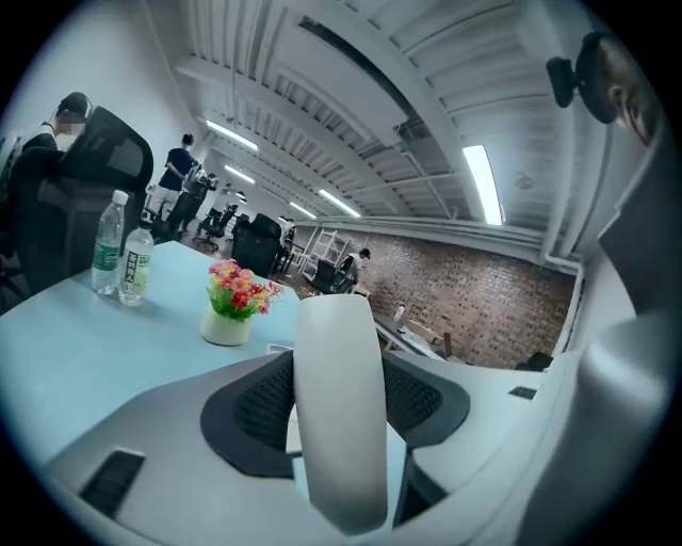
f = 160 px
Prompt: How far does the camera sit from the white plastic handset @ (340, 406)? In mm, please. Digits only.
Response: 71

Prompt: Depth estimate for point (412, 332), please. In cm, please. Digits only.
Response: 157.2

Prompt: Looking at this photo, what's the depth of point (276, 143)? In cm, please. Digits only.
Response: 308.2

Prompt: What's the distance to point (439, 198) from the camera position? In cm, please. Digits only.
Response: 212.6

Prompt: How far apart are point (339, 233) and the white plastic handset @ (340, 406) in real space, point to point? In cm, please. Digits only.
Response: 569.0

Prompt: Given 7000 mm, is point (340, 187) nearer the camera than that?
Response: Yes.

